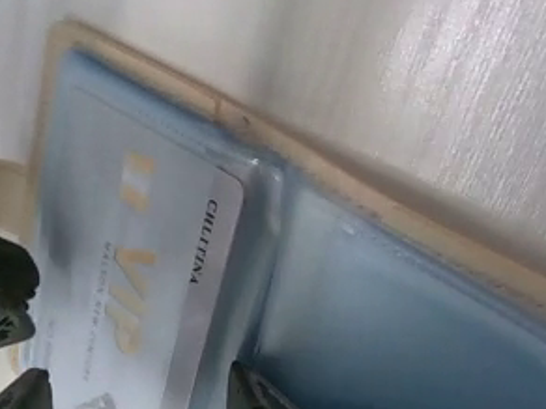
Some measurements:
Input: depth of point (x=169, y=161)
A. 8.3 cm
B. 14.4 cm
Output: B. 14.4 cm
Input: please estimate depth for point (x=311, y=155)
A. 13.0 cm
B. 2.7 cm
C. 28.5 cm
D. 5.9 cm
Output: A. 13.0 cm
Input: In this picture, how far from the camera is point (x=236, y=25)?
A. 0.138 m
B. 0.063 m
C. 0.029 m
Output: A. 0.138 m
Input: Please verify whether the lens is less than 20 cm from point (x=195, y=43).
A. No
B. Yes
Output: B. Yes
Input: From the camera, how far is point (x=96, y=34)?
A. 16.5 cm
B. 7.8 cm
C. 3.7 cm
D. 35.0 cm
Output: A. 16.5 cm
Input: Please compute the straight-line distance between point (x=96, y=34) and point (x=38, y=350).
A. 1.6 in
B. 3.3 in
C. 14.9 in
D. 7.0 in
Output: B. 3.3 in
